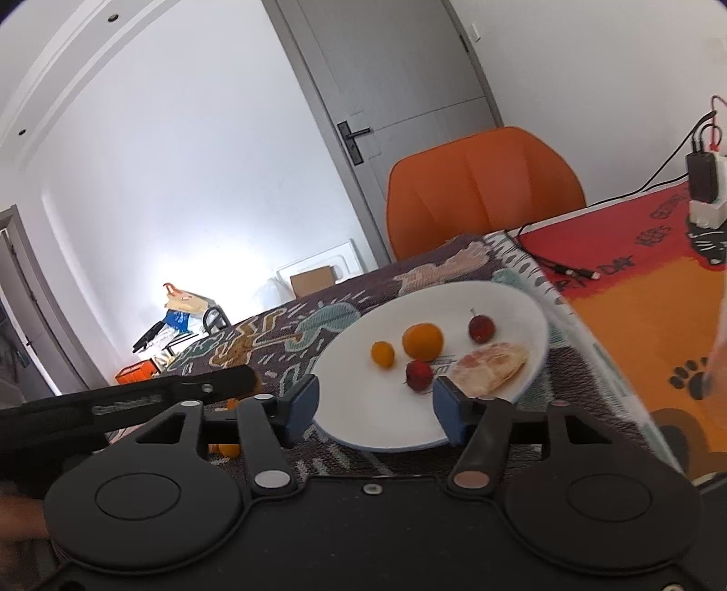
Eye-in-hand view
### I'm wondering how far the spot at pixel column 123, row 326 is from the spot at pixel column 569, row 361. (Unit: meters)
2.778m

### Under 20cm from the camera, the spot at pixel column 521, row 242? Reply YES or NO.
NO

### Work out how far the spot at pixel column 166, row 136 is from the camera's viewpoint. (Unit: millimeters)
1530mm

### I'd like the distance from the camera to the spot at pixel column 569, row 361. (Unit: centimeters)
22.3cm

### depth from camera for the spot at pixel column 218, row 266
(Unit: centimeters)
187.4cm

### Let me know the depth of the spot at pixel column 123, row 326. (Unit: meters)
2.084m

